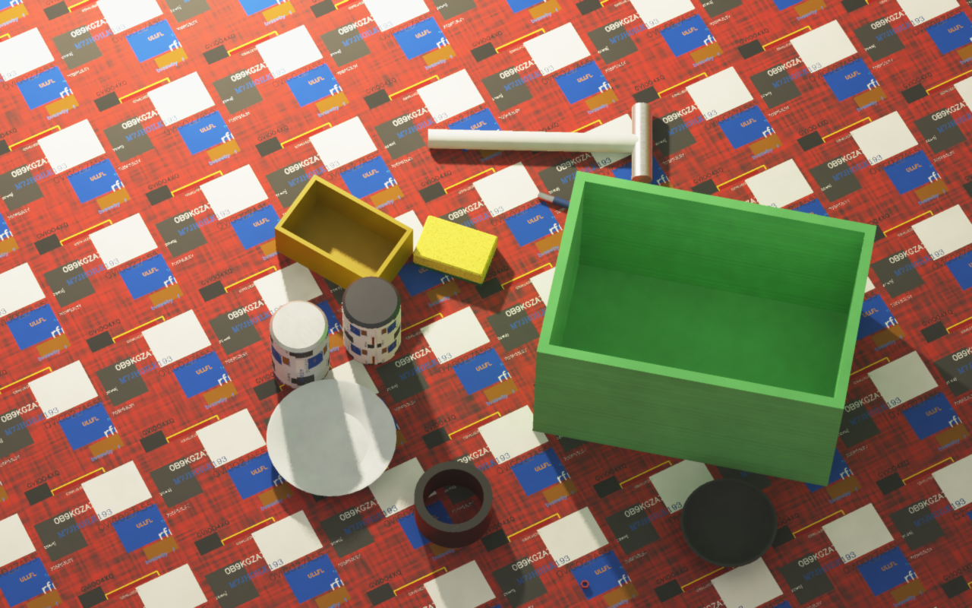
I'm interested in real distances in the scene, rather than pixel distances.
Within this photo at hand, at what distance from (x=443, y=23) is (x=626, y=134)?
30.4cm

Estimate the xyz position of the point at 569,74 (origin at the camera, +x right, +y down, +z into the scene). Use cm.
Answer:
(11.2, -30.6, 521.7)

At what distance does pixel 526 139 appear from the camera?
514.1 centimetres

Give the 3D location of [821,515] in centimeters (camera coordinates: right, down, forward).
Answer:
(42.2, 26.6, 491.9)

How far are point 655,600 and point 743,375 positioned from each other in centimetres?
33.5

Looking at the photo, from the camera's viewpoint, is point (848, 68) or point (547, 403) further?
point (848, 68)

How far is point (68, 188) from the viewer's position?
5.126 metres

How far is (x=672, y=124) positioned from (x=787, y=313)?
31.8 cm

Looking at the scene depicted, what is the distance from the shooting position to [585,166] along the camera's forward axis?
5.151 metres

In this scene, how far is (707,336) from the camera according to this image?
5.033m

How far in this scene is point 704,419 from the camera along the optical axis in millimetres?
4845

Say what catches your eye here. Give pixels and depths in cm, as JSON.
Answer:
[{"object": "plate", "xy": [331, 437], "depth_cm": 495.7}, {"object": "can", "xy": [371, 320], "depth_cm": 491.6}]

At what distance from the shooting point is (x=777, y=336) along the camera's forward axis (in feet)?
16.515

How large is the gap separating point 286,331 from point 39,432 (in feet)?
1.131

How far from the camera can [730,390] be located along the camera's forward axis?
187.43 inches

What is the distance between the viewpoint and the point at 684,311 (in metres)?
5.049
